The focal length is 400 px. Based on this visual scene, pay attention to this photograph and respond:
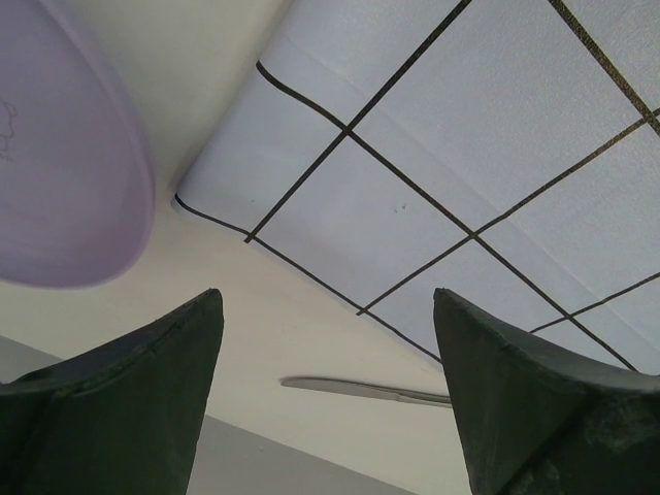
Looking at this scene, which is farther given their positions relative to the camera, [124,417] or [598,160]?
[598,160]

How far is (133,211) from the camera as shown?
0.695ft

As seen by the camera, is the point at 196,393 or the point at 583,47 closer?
the point at 196,393

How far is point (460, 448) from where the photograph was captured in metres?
0.354

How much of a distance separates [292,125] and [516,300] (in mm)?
156

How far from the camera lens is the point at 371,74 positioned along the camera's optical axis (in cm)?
16.0

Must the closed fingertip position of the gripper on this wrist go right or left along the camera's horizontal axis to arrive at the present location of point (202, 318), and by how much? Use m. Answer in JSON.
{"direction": "left", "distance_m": 0.038}

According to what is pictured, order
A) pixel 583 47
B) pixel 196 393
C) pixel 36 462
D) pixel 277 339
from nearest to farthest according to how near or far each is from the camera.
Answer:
pixel 36 462
pixel 196 393
pixel 583 47
pixel 277 339

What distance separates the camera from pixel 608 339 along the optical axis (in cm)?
23.6

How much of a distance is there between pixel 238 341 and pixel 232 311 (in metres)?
0.034

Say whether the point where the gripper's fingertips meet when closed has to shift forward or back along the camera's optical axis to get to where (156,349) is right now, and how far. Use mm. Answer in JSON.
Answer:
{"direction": "back", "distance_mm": 57}

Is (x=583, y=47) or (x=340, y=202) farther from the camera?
(x=340, y=202)

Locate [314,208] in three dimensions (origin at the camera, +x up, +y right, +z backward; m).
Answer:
(0.020, -0.010, -0.207)

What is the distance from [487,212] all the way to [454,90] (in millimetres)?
63

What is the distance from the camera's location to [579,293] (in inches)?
8.53

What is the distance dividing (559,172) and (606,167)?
18 millimetres

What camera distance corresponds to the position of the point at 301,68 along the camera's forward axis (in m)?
0.162

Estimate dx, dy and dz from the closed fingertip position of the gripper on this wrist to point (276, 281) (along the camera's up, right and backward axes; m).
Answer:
(-0.001, -0.032, -0.098)

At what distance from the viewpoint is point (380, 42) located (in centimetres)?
15.1

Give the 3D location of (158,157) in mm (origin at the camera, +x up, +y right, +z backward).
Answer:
(46, -88, -201)

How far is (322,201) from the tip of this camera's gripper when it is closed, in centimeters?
6.9

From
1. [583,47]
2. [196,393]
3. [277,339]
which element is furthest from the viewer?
[277,339]

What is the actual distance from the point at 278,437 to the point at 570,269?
1.027 ft

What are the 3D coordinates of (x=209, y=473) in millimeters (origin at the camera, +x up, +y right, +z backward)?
(-236, -129, -416)

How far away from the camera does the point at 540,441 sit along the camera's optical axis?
0.240 feet

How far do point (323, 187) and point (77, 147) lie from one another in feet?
0.411

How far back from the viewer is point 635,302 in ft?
0.705
